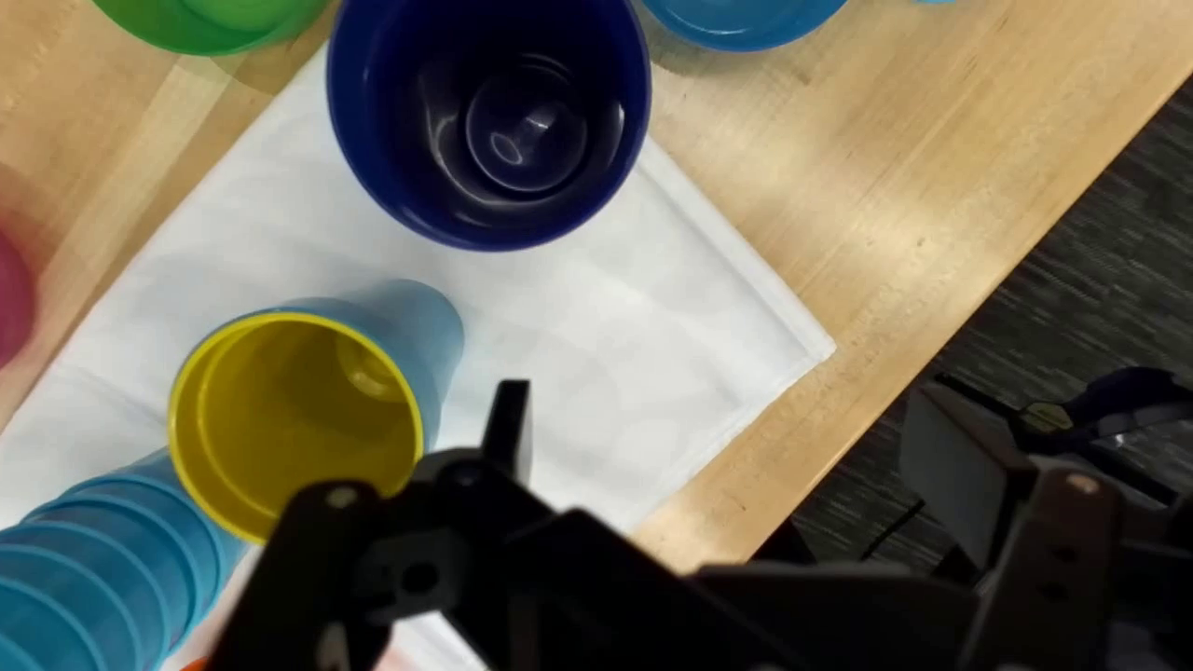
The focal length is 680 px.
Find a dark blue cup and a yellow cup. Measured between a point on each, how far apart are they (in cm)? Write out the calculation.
Dark blue cup: at (490, 91), depth ≈ 32.7 cm
Yellow cup: at (312, 383), depth ≈ 31.6 cm
Difference in the image plane ≈ 16.1 cm
Depth difference = 32.7 − 31.6 = 1.1 cm
Distance = √(difference in the image plane² + depth difference²) = √(16.1² + 1.1²) = 16.1 cm
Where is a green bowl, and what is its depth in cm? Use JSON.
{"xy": [188, 26], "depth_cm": 33.1}
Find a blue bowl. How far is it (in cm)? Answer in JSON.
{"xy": [706, 26], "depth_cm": 35.0}
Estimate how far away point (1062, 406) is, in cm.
55.9
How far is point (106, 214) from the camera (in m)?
0.367
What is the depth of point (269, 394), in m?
0.279
